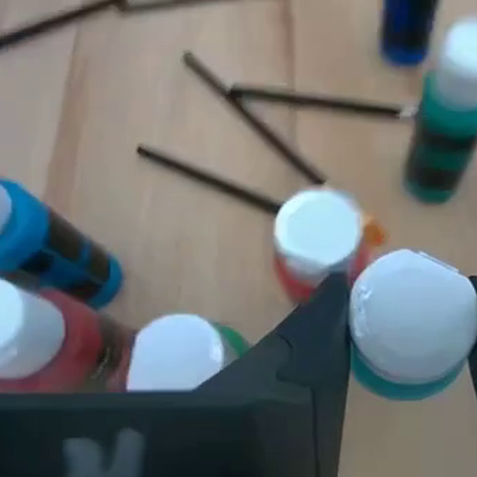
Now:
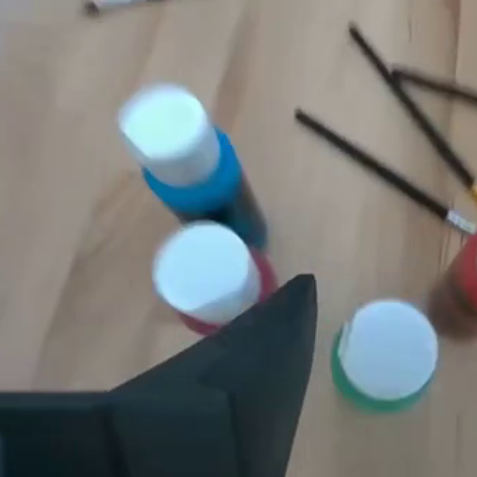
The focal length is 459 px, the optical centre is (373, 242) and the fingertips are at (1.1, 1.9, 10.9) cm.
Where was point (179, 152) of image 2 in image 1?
out of view
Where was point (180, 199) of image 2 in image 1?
out of view
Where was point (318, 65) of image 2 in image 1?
[156, 98]
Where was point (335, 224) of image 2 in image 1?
[192, 250]
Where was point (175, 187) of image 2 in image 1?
out of view
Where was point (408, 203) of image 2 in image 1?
[263, 215]
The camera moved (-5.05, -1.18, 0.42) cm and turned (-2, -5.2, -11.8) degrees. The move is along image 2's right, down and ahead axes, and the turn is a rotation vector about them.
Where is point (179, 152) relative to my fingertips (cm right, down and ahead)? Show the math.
In image 1: out of view, so can't triangulate
Depth ≈ 14.2 cm
Right of the camera = (x − centre x) × depth ÷ focal length = (179 − 373) × 14.2 ÷ 459 = -6.0 cm
Down from the camera = (y − centre y) × depth ÷ focal length = (152 − 242) × 14.2 ÷ 459 = -2.8 cm
Offset = (right, down, depth) − fingertips = (-6.0, -2.8, 14.2) − (1.1, 1.9, 10.9) = (-7.1, -4.7, 3.3) cm
Would closing now pinch that exact spot? no
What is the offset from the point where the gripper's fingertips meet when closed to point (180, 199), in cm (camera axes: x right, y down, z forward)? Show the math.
In image 1: out of view, so can't triangulate
Depth ≈ 16.2 cm
Right of the camera = (x − centre x) × depth ÷ focal length = (180 − 373) × 16.2 ÷ 459 = -6.8 cm
Down from the camera = (y − centre y) × depth ÷ focal length = (199 − 242) × 16.2 ÷ 459 = -1.5 cm
Offset = (right, down, depth) − fingertips = (-6.8, -1.5, 16.2) − (1.1, 1.9, 10.9) = (-7.9, -3.4, 5.3) cm
Would closing now pinch that exact spot? no
